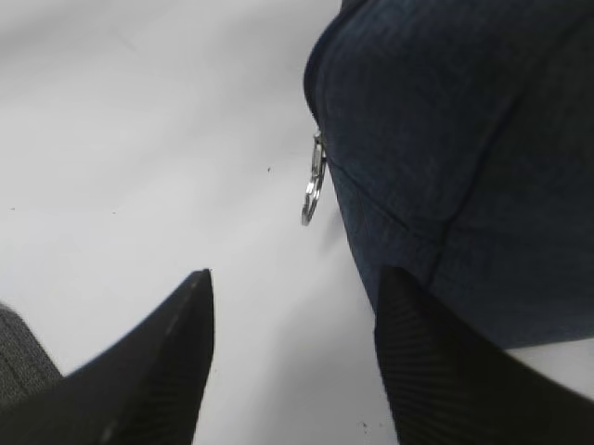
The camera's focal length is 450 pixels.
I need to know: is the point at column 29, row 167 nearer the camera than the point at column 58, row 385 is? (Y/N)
N
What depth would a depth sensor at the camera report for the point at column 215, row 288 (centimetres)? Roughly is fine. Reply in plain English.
I'd estimate 24 centimetres.
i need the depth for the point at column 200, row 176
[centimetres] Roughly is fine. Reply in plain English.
Close to 29 centimetres.
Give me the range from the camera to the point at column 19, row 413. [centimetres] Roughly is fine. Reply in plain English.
Maybe 6 centimetres.
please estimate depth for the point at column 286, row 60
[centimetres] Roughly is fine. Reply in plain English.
The camera is 35 centimetres from the point at column 286, row 60.
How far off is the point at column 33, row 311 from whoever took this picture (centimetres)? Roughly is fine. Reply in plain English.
I'd estimate 24 centimetres.
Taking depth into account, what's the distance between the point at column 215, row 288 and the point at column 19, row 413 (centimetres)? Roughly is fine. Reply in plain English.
18 centimetres or so.
